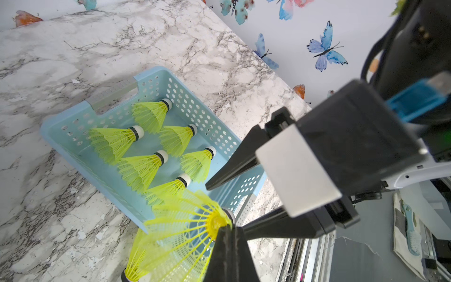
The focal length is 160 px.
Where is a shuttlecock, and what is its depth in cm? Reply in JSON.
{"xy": [111, 141], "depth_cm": 25.4}
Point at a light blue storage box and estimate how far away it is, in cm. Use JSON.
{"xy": [64, 129], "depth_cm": 22.2}
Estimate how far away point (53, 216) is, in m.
0.24
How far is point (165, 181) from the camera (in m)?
0.31
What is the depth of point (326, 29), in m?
0.51
